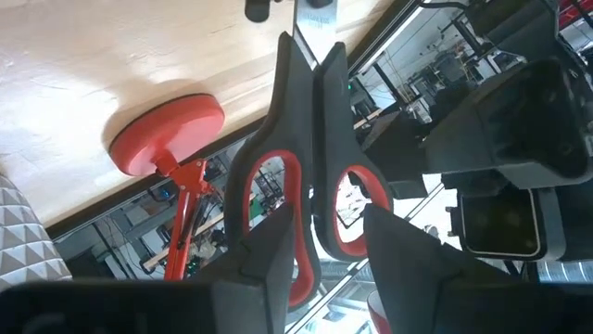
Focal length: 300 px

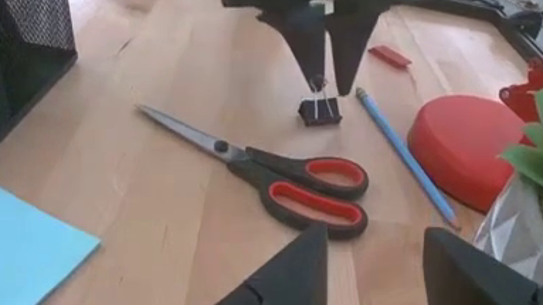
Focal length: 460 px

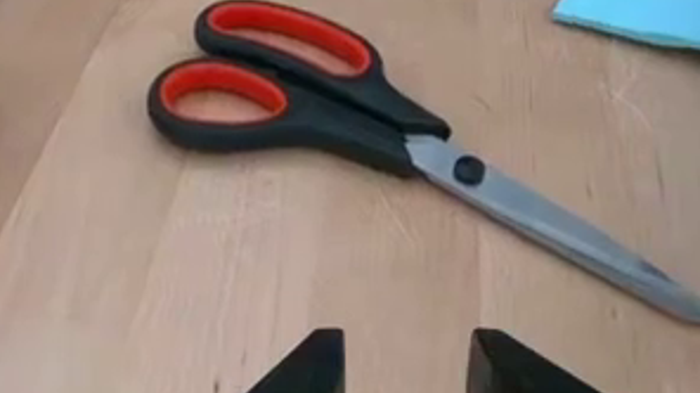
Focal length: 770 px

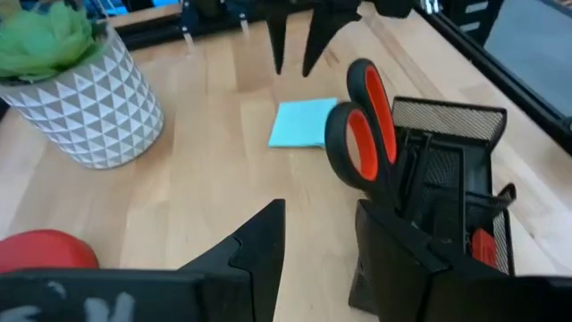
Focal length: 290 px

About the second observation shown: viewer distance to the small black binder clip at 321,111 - 38.6cm
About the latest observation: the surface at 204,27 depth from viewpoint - 51.2cm
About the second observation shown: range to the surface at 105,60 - 42.0cm
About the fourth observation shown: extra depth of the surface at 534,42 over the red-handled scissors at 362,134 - 134.3cm
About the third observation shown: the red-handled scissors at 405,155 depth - 24.1cm
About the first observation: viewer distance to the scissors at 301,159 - 11.2cm
